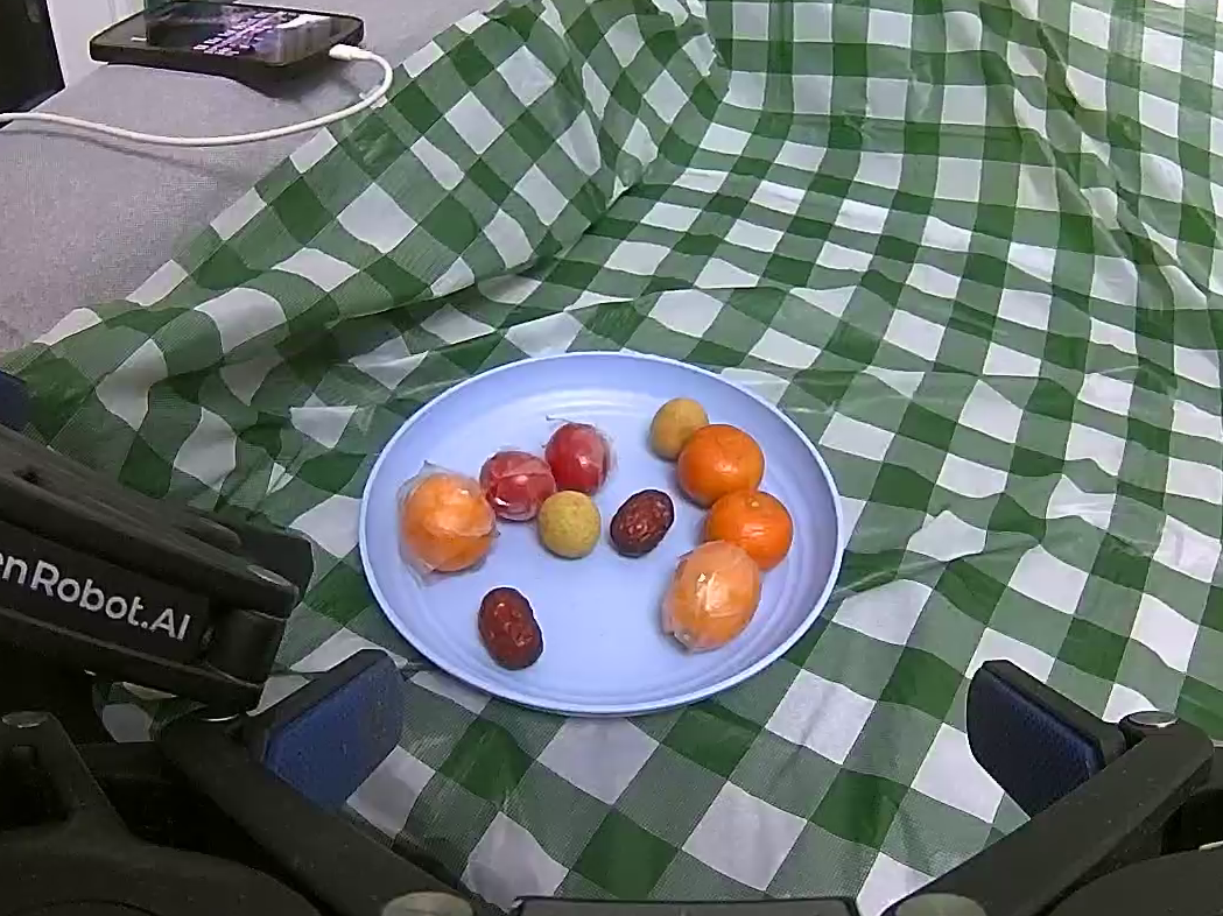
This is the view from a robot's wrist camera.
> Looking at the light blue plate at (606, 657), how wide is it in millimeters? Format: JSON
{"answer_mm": 197}
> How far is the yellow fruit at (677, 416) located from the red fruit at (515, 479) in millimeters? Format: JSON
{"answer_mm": 84}
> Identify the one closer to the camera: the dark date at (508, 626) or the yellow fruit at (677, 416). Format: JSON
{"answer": "dark date"}
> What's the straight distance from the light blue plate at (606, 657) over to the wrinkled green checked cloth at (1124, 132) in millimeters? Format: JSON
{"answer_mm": 510}
